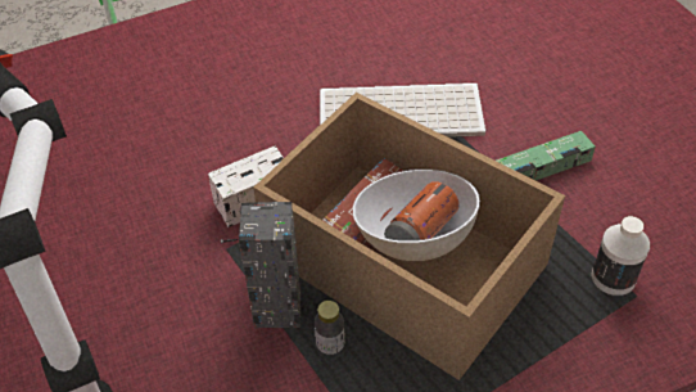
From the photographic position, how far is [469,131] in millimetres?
1603

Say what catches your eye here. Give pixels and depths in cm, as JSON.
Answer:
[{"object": "bowl", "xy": [397, 197], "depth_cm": 141.7}]

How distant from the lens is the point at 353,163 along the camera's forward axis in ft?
5.067

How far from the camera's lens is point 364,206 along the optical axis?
1.380 meters

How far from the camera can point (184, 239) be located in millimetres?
1467

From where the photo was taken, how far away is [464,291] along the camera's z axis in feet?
4.559

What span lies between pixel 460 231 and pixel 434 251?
0.152ft

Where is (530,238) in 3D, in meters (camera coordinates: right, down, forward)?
(0.256, 0.059, 1.246)

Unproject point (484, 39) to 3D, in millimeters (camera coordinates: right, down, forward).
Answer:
(278, -320, 1789)

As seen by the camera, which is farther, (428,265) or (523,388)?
(428,265)

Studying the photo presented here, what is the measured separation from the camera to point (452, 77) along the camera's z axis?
1.716 meters

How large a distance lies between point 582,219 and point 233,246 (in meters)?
0.585

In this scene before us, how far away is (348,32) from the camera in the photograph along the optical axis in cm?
181.3

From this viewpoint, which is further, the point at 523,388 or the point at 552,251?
the point at 552,251

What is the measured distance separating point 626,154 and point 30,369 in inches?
42.08

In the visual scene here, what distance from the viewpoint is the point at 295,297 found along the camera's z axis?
128.8cm

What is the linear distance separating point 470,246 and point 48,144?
690 millimetres
